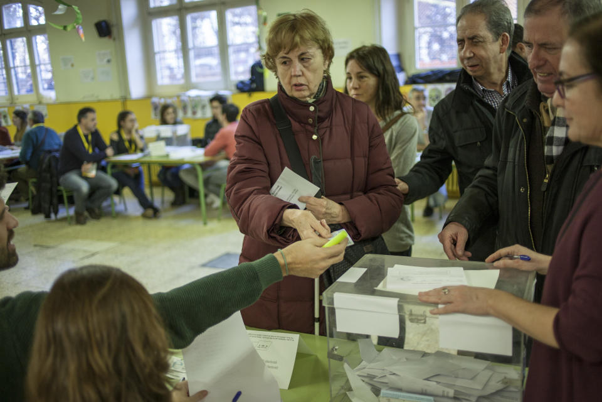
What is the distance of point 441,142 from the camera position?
2086 mm

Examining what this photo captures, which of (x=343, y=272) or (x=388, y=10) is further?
(x=388, y=10)

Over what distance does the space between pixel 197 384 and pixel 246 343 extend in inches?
5.5

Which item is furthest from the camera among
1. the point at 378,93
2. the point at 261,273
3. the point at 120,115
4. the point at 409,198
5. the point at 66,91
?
the point at 120,115

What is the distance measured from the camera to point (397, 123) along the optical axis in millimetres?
2545

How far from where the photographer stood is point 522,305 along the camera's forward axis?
0.87 metres

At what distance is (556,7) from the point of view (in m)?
1.34

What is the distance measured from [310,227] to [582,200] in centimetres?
71

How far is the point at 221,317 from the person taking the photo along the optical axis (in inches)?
43.4

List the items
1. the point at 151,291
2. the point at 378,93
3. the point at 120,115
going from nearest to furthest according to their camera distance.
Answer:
the point at 378,93 → the point at 151,291 → the point at 120,115

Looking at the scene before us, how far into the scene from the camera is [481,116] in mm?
1988

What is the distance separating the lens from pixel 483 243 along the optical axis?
75.2 inches

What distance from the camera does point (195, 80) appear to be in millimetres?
8086

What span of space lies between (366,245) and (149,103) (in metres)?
7.17

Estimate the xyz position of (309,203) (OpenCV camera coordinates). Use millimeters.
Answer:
(26, 7, 1546)

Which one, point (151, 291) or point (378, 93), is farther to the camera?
point (151, 291)

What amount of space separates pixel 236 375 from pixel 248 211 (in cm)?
53

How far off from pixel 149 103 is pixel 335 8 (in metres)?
3.44

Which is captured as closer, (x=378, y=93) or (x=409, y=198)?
(x=409, y=198)

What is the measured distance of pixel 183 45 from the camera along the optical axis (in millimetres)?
7887

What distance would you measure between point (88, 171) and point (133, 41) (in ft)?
8.16

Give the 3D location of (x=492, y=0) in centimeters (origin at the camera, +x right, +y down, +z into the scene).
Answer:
(73, -76, 194)

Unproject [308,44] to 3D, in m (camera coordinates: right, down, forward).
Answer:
(0.02, -0.50, 1.63)
